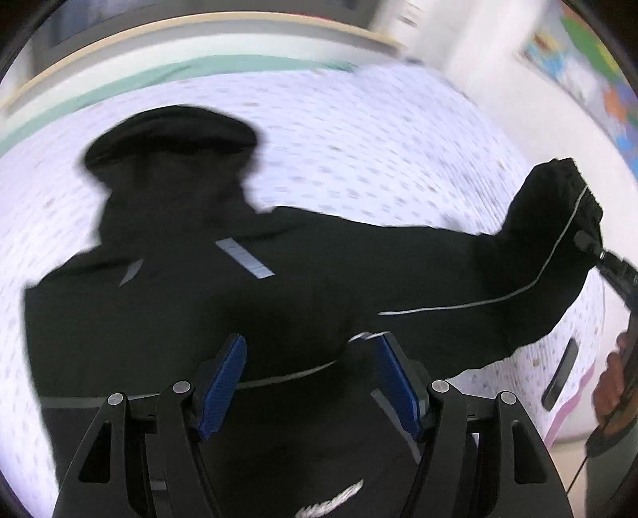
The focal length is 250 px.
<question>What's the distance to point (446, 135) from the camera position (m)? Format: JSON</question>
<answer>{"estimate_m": 0.445}</answer>
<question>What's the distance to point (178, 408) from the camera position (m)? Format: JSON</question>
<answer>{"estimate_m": 0.061}</answer>
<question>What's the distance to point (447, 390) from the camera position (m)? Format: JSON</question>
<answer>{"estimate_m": 0.071}</answer>
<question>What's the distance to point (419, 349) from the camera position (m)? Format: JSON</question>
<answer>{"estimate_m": 0.231}</answer>
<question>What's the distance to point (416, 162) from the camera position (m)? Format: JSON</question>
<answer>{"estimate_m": 0.443}</answer>
